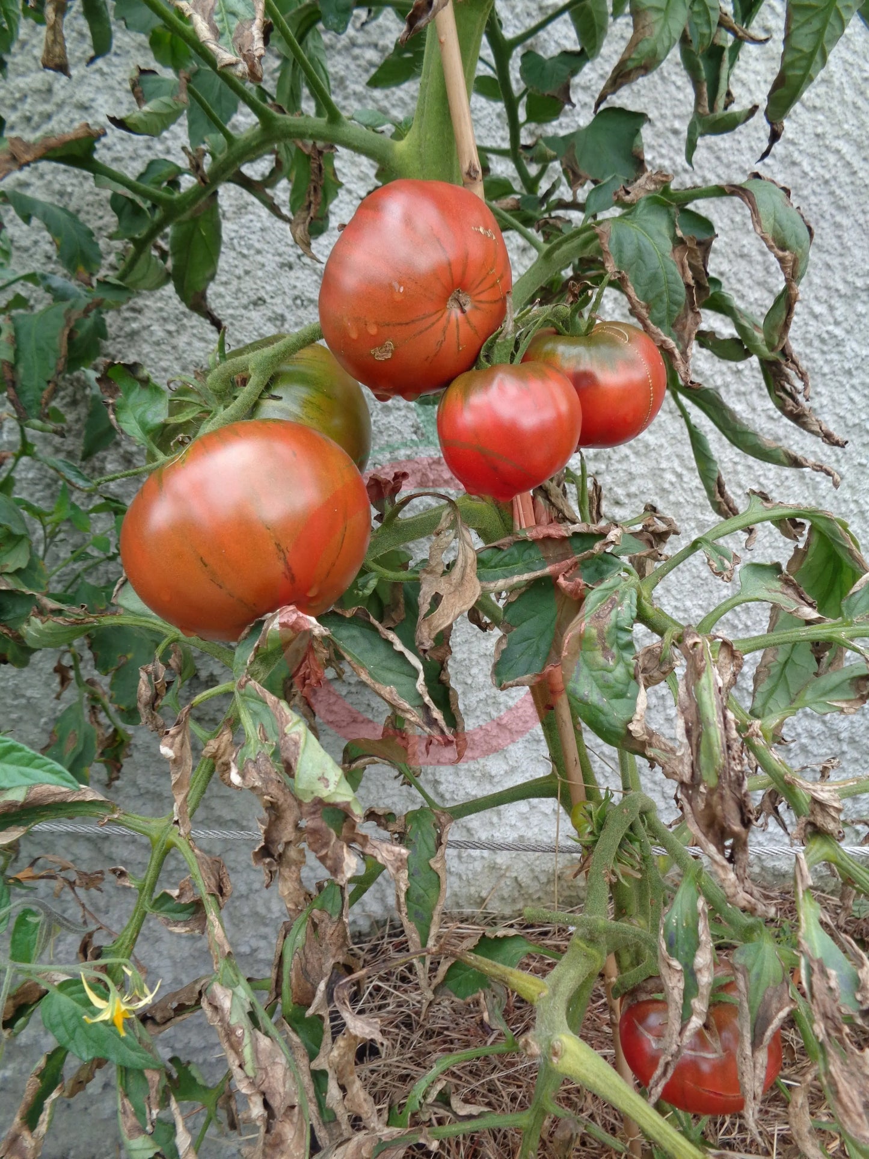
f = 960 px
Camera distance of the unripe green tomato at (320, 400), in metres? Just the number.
0.377

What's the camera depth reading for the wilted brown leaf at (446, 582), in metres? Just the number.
0.354

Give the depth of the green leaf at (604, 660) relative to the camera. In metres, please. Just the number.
0.300

